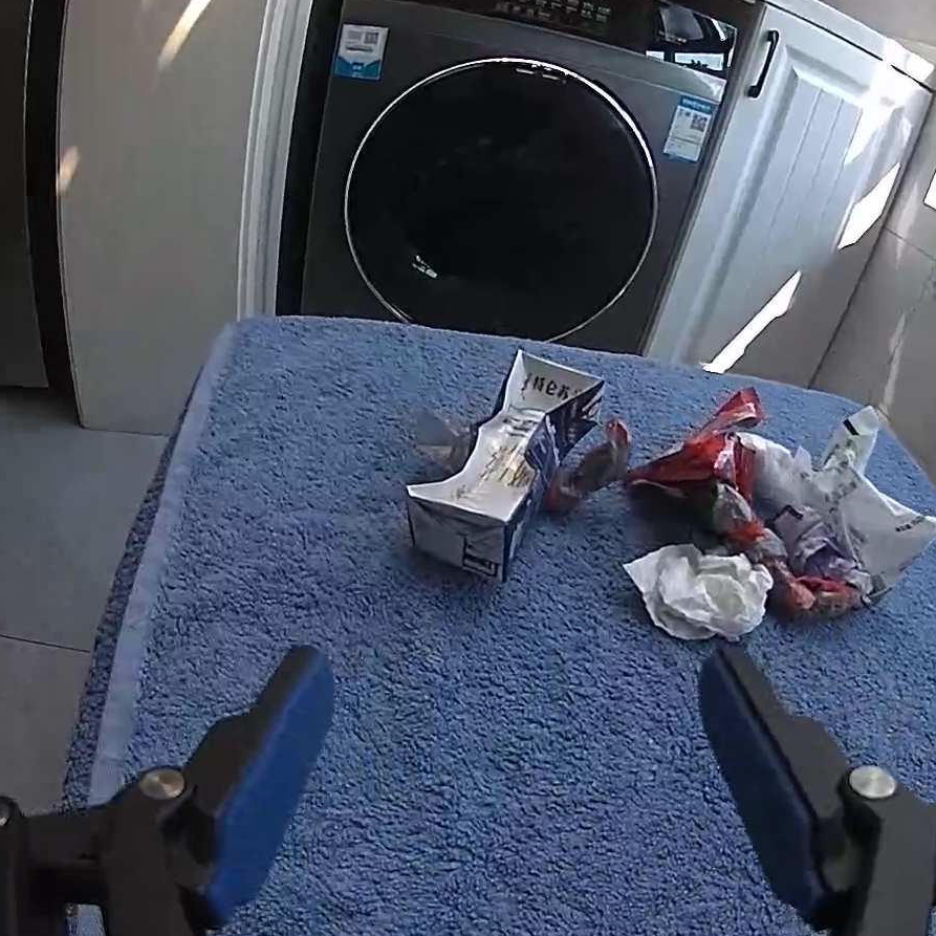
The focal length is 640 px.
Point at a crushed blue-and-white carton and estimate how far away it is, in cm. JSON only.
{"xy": [499, 473], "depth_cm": 29.9}
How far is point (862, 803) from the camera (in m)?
0.067
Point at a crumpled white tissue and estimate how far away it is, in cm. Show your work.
Position in the image: (700, 591)
Endpoints: (683, 639), (702, 552)
Apparent size = sqrt((702 - 683)^2 + (639 - 552)^2) = 89 px
Actual size: about 4.5 cm
Distance from the camera = focal length * actual size / apparent size = 640 * 4.5 / 89 = 32.4 cm
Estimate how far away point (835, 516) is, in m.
0.341
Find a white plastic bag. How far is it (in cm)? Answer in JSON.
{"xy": [862, 501], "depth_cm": 33.1}
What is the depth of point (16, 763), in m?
0.546
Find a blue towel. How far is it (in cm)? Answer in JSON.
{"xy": [527, 825], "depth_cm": 21.3}
